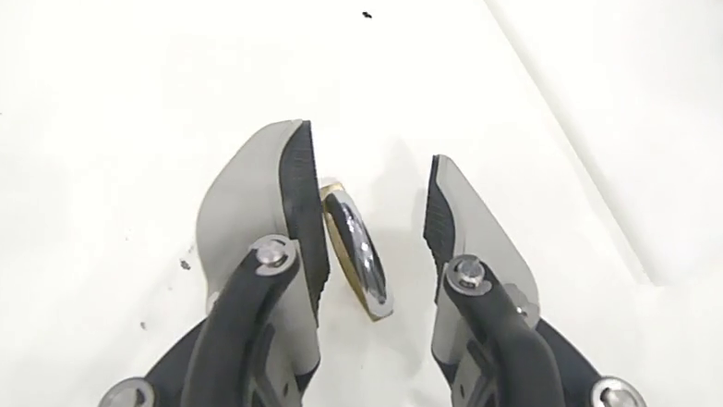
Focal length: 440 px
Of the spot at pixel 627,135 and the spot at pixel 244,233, the spot at pixel 627,135 is lower.
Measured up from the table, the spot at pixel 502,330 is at 0.097 metres.
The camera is 0.174 metres above the table.
